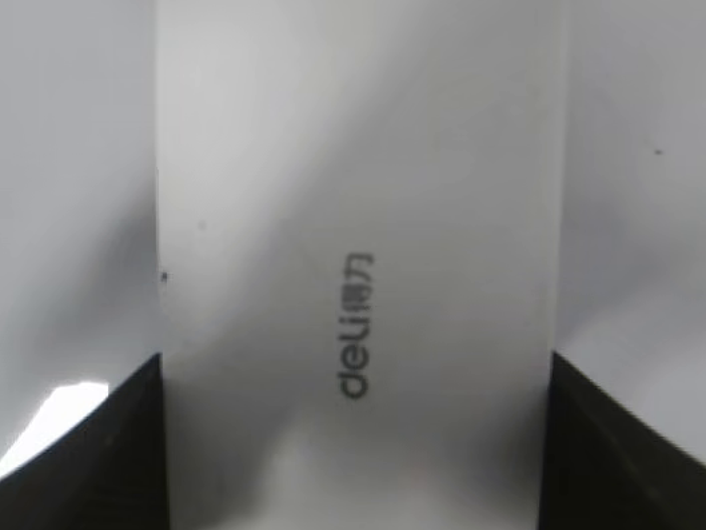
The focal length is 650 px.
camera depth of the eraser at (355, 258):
9.8 centimeters
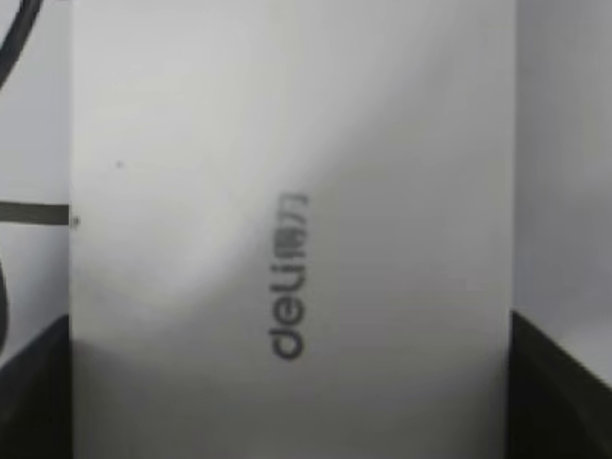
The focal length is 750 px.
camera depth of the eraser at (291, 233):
9.8 centimeters
